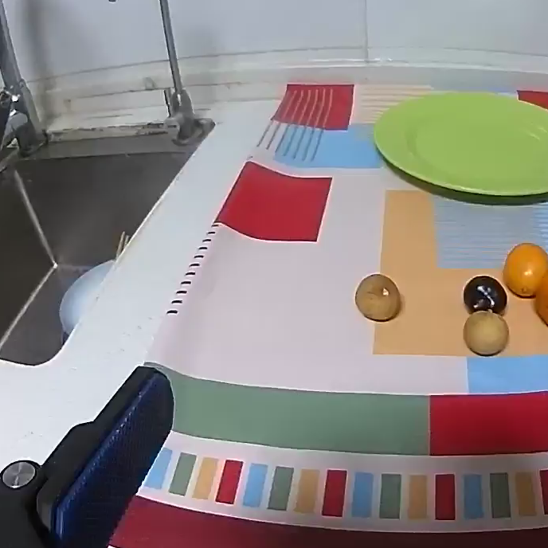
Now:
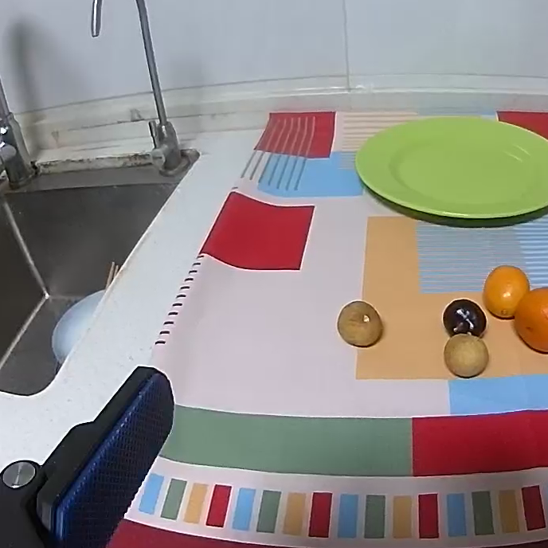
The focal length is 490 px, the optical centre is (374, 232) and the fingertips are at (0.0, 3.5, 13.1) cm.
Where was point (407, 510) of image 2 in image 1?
[423, 490]
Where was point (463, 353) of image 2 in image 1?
[483, 330]
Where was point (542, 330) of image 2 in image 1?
out of view
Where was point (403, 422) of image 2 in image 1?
[420, 400]
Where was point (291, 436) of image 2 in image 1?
[305, 411]
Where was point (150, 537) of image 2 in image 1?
[157, 513]
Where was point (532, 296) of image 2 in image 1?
out of view
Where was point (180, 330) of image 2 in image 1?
[192, 301]
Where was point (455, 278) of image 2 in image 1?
[474, 254]
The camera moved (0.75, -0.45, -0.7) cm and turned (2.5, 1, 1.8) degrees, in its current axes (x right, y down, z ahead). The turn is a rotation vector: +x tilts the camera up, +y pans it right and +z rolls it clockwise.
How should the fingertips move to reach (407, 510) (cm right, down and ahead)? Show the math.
Same point in image 1: (423, 490)
Lens distortion: too large to triangulate
Depth ≈ 21.5 cm
Right of the camera ≈ 1.7 cm
Down from the camera ≈ 13.8 cm
Offset = (right, down, depth) − fingertips = (1.7, 13.8, 21.5) − (0.0, 3.5, 13.1) = (1.7, 10.3, 8.4) cm
If I closed now, would that point be between the fingertips? no
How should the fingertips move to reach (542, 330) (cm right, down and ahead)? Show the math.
Same point in image 1: out of view, so can't triangulate
Depth ≈ 28.1 cm
Right of the camera ≈ 10.2 cm
Down from the camera ≈ 6.0 cm
Offset = (right, down, depth) − fingertips = (10.2, 6.0, 28.1) − (0.0, 3.5, 13.1) = (10.2, 2.5, 15.0) cm
If I closed now, would that point be between the fingertips? no
